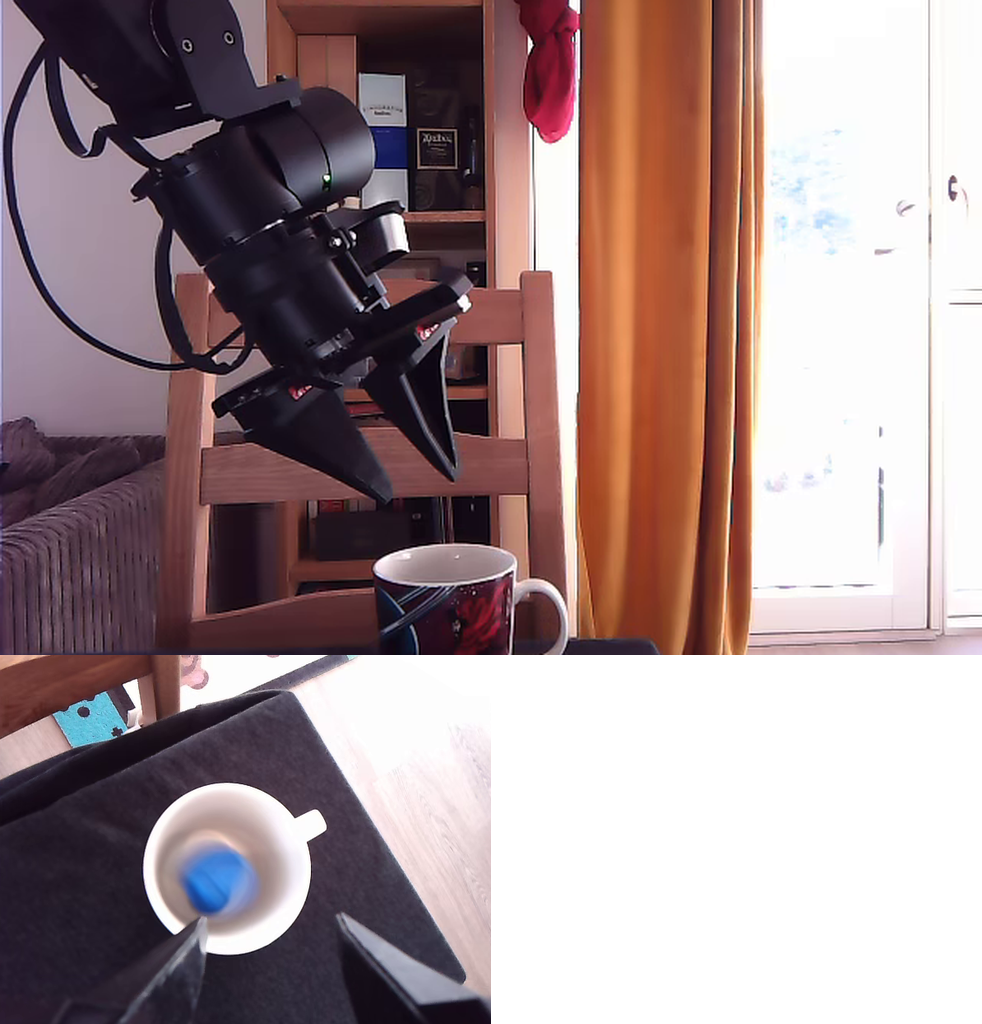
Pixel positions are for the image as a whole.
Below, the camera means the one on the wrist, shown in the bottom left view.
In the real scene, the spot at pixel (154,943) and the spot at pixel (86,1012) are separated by 175 millimetres, point to point.
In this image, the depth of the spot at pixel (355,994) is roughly 109 millimetres.
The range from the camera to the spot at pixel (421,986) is 81 millimetres.
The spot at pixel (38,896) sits 215 millimetres from the camera.
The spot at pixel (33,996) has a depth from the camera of 210 millimetres.
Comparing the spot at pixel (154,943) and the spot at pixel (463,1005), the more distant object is the spot at pixel (154,943).
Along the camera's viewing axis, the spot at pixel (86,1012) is 62 millimetres out.
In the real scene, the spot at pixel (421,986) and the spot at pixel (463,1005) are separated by 22 millimetres, point to point.
